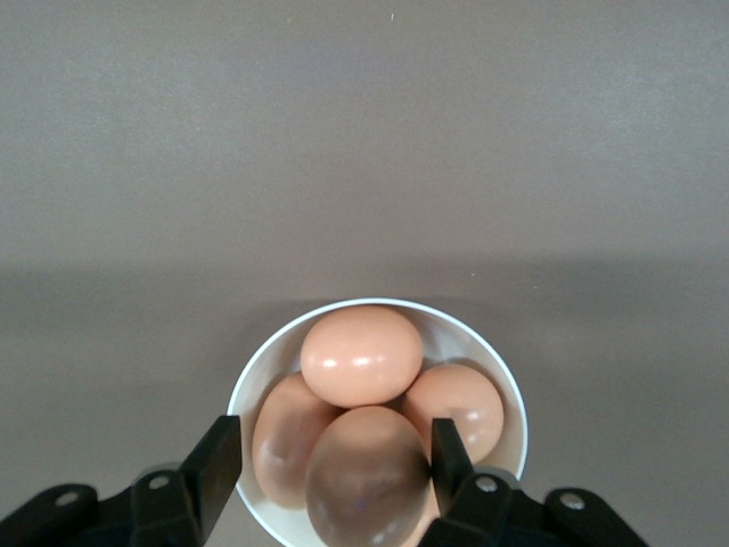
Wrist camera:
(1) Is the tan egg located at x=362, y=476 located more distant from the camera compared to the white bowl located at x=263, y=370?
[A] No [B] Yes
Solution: A
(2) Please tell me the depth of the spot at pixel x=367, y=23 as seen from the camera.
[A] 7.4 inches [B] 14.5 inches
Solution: A
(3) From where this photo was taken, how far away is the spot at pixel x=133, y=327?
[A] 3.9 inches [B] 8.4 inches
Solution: B
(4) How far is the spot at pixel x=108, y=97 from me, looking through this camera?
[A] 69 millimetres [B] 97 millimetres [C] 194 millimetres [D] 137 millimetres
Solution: C
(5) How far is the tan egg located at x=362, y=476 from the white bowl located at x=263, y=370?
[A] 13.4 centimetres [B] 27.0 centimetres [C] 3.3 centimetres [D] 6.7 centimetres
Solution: D
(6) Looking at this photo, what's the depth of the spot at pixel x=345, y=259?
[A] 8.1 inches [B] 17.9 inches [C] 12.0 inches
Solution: A
